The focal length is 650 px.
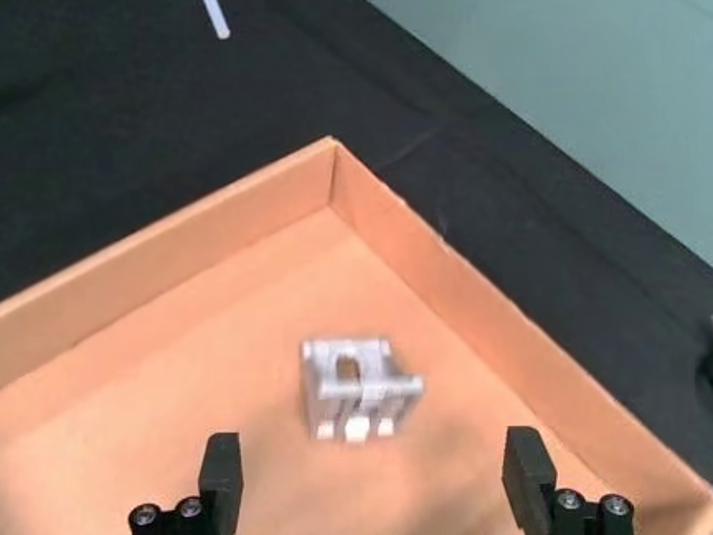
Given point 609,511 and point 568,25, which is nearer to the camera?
point 609,511

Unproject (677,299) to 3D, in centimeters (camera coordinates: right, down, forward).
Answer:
(15.1, 1.5, 31.4)

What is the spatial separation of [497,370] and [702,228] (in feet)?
1.613

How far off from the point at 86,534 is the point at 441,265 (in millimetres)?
163

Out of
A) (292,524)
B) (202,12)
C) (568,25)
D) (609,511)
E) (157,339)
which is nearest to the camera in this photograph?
(609,511)

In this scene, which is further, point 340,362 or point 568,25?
point 568,25

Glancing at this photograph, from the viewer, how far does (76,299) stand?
23.4cm

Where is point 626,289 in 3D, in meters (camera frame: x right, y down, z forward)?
(0.127, 0.010, 0.313)

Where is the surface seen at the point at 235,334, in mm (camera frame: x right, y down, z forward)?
(-50, 27, 265)

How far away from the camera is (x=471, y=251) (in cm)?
31.3

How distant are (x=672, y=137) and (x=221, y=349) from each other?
544mm

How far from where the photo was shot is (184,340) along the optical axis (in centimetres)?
26.0

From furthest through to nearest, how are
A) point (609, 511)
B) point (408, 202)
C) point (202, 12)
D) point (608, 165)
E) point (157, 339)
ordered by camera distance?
point (608, 165) > point (202, 12) > point (408, 202) > point (157, 339) > point (609, 511)

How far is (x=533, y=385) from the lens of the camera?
0.859 feet

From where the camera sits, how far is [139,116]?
32.9 centimetres

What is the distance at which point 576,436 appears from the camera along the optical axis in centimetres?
25.7

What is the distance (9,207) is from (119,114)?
0.247 ft

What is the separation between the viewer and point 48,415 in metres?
0.235

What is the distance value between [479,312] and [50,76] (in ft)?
0.835

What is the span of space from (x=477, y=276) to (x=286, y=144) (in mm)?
132

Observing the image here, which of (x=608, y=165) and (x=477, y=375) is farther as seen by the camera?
(x=608, y=165)

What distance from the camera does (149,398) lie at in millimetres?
245

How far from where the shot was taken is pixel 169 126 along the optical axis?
32.9 cm
